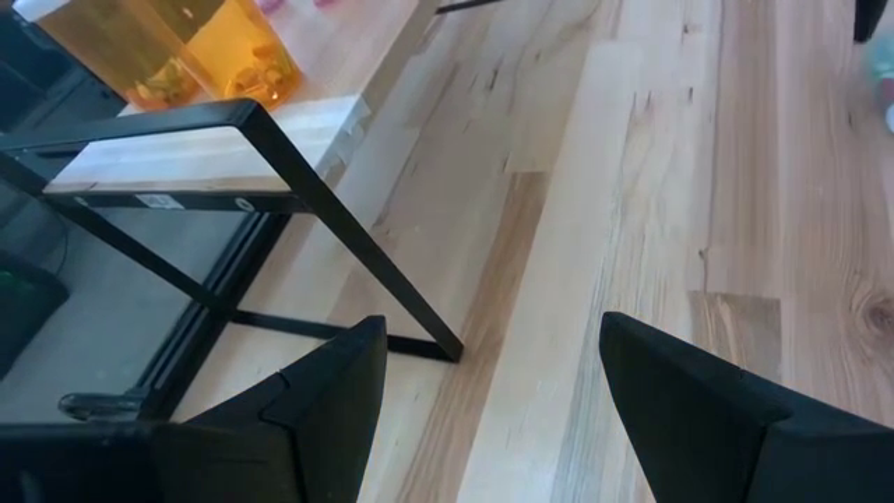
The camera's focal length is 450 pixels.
For alignment with the bottle at (94, 27), the direction of travel is left.
Judging by eye, the bottle at (94, 27) is 20.2 cm from the camera.
